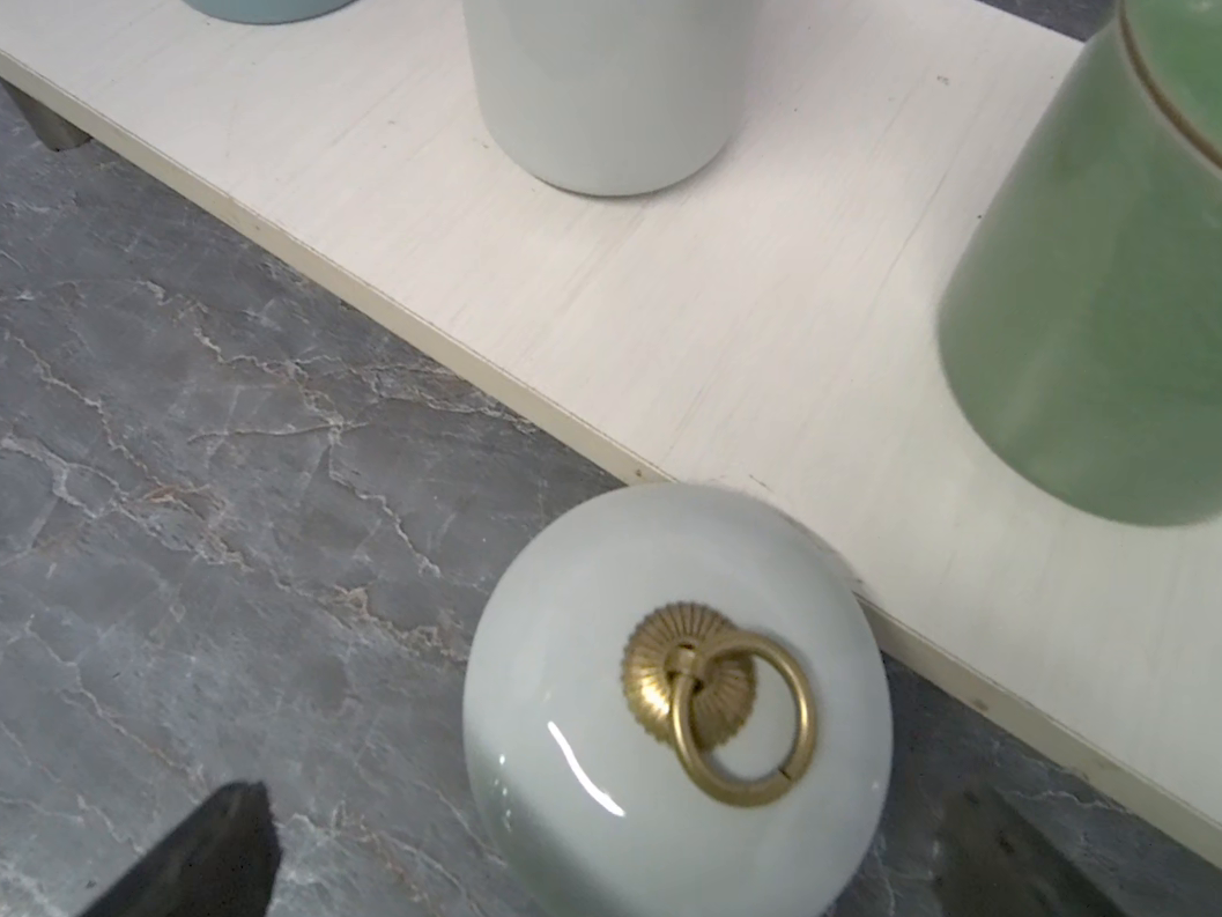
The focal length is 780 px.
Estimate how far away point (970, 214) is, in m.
0.215
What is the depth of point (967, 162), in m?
0.225
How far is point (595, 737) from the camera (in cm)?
12.5
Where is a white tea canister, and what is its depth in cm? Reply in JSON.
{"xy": [687, 828], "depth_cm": 11.9}
